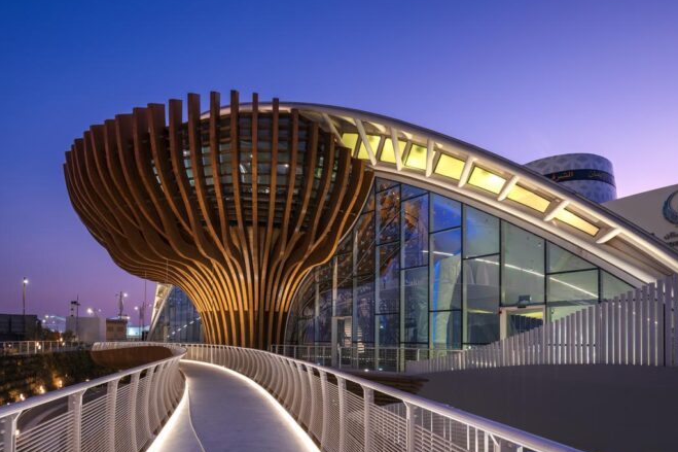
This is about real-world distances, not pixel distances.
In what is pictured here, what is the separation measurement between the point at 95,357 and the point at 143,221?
24281 mm

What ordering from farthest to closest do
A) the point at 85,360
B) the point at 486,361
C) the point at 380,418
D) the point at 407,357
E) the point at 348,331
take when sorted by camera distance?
the point at 85,360 > the point at 348,331 > the point at 407,357 > the point at 486,361 > the point at 380,418

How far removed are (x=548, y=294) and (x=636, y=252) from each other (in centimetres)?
316

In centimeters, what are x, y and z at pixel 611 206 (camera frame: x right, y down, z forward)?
(1760, -126, 4308)

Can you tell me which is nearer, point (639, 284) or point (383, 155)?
point (639, 284)

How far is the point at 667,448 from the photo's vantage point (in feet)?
40.3

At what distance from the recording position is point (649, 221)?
39.5m

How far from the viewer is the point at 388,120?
2768 centimetres

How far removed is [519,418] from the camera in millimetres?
17399

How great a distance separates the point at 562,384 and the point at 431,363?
7.87 metres

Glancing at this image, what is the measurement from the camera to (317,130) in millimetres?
29811

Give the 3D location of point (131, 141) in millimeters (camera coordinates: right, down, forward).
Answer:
(-9629, -3909, 30972)

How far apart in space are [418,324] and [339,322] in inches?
249

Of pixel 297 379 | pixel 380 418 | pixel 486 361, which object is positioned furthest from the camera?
pixel 486 361

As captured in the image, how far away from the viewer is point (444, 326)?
26415 mm

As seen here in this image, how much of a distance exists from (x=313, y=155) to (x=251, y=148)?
308cm

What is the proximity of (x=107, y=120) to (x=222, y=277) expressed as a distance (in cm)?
951

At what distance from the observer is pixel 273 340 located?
34544 mm

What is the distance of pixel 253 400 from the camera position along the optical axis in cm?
1588

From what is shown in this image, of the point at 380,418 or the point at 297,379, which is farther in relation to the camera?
the point at 297,379

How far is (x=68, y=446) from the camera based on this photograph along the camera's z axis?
5.11m

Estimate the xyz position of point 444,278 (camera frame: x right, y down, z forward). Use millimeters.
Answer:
(4243, 2100, 26742)

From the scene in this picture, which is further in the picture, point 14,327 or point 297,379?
point 14,327
